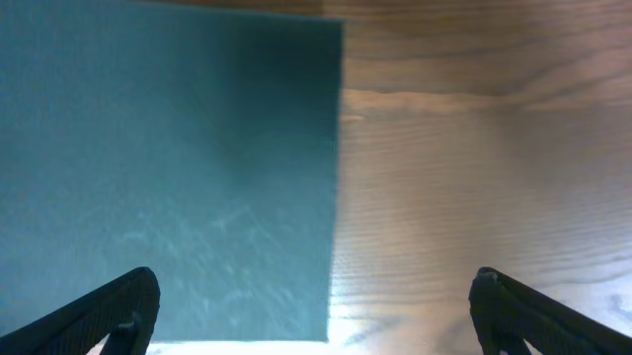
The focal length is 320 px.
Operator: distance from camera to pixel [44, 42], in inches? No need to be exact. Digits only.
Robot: 9
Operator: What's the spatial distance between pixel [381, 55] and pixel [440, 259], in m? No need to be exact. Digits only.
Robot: 0.18
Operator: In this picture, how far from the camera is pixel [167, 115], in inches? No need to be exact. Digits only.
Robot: 10
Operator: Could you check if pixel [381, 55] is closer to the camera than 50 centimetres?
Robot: yes
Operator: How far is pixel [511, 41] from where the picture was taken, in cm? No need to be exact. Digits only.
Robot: 27
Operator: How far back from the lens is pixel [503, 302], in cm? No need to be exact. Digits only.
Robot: 8
